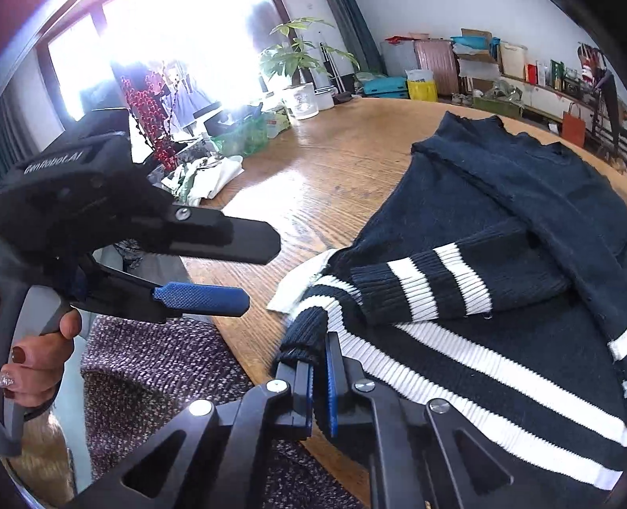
1. Next, the distance between the surface at (203, 173) and the surface at (256, 291). No need to be exact. Say it as you would aloud.
Thirty-six centimetres.
2. If I'm looking through this camera, how far away is the surface at (418, 157)? No need to be exact. Say it as you would aloud.
Twenty-four centimetres.
3. Which is closer to the camera if you compare the surface at (256, 291) and the surface at (191, 195)?
The surface at (256, 291).
4. Find out if the surface at (432, 174) is farther than 40 centimetres from the camera
Nope.
5. what depth is the surface at (203, 173) at
No need to be exact. Say it as you would aloud.
Forty-three centimetres.
6. Which object, the surface at (493, 328) or the surface at (370, 418), has more distance to the camera?
The surface at (493, 328).
